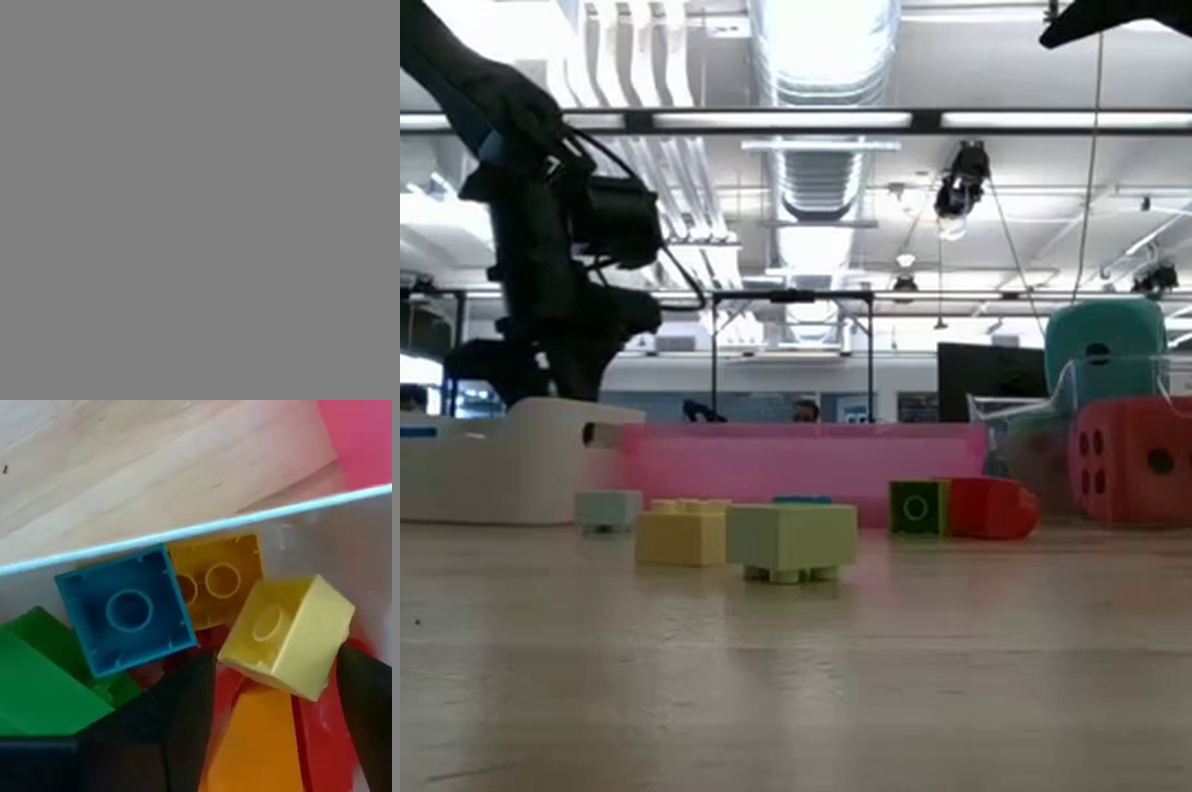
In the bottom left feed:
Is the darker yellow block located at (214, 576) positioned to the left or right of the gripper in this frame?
left
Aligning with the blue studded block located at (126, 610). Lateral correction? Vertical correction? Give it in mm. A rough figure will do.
47 left, then 16 up
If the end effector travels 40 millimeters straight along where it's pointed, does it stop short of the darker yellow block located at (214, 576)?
no
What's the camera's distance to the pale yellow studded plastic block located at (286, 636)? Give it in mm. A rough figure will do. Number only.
99
